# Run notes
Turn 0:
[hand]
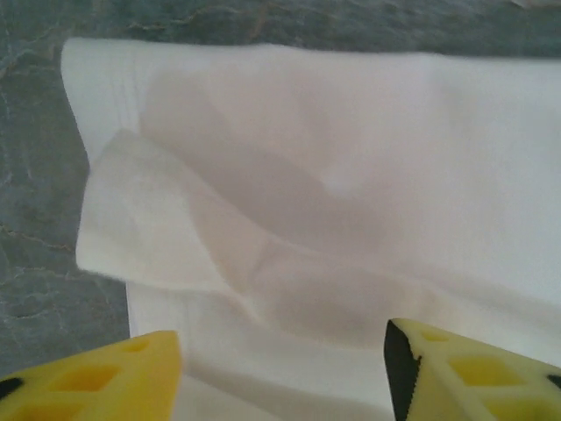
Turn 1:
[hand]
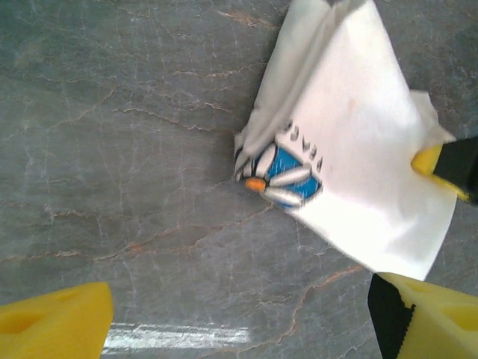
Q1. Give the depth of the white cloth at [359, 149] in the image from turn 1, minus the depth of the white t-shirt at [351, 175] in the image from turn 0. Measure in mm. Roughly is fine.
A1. 151 mm

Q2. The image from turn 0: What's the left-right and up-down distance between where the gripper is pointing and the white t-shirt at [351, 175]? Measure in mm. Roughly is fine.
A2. 23 mm to the right and 33 mm up

